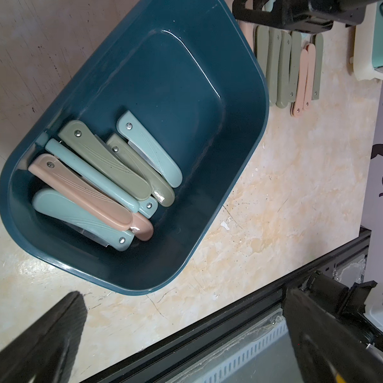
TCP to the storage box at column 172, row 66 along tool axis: 8 in
